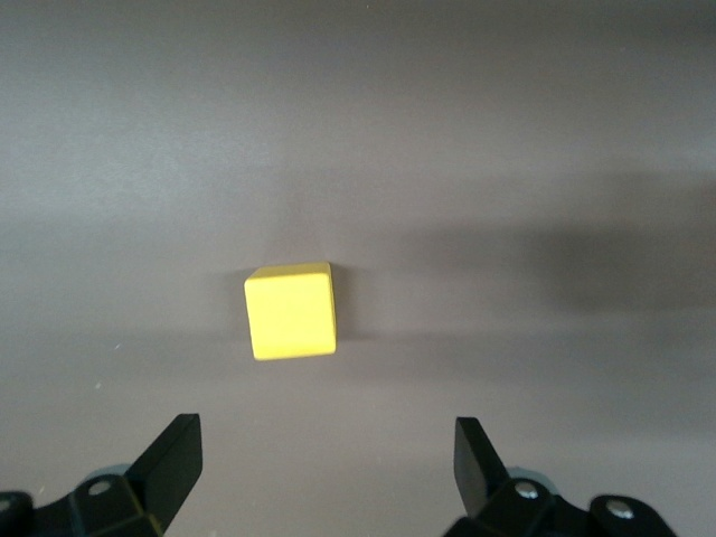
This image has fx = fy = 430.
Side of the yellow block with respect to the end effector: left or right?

Left

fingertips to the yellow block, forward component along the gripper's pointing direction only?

Roughly 9.6 centimeters

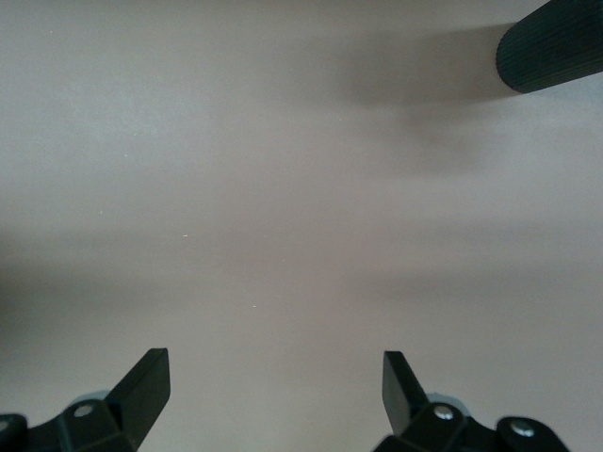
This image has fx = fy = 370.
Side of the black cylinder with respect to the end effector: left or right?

Right

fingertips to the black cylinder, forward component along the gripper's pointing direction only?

Roughly 24.0 centimeters

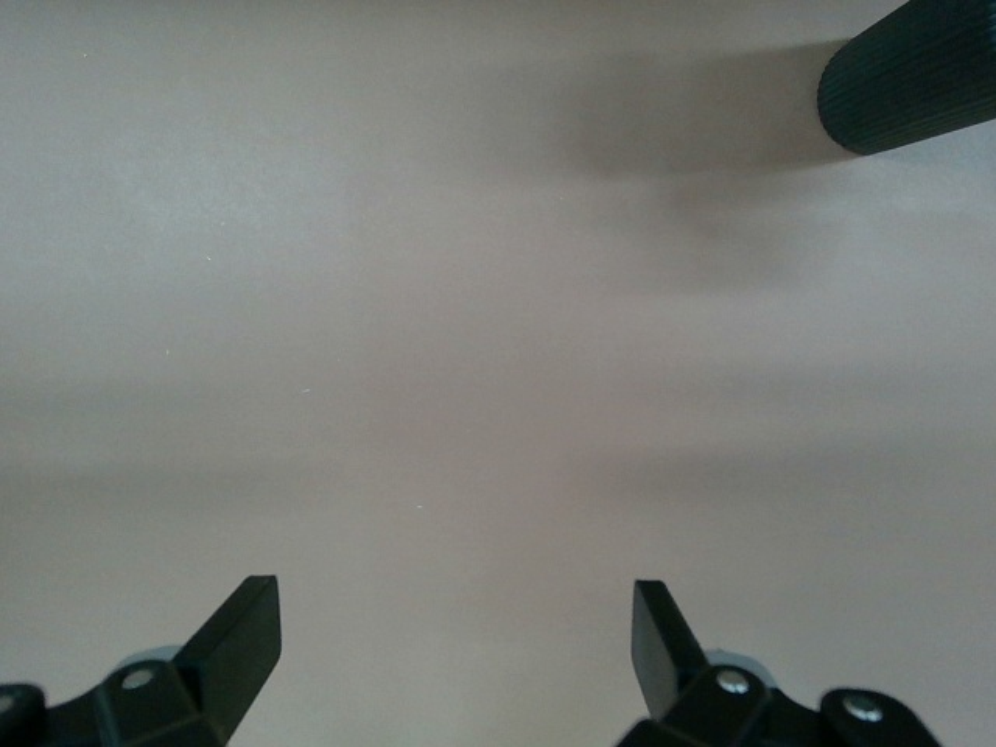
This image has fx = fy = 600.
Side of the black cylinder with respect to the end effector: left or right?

Right

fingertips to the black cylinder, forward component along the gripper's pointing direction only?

Roughly 23.9 centimeters

